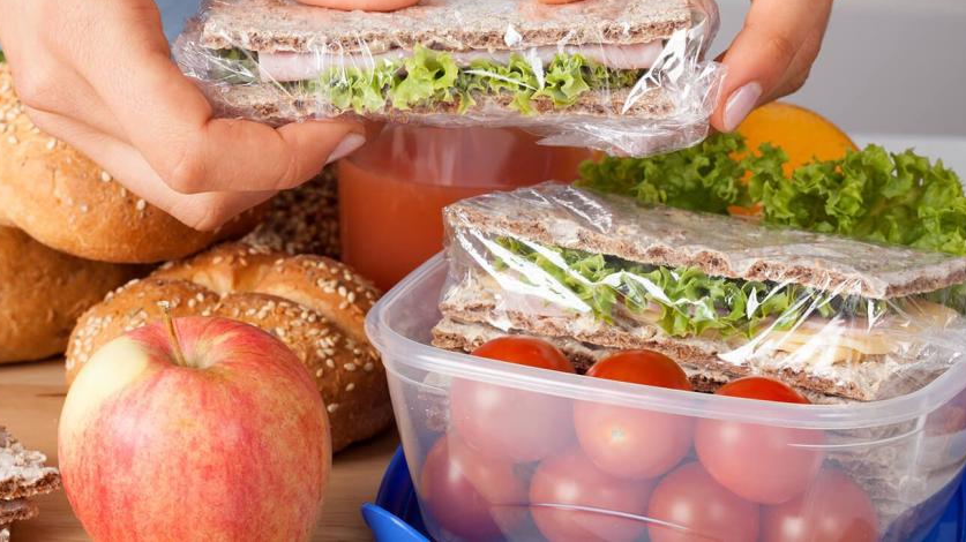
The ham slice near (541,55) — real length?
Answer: 10.1 centimetres
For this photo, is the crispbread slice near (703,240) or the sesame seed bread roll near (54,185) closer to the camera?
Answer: the crispbread slice
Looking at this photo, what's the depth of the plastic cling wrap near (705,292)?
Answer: 54.9 centimetres
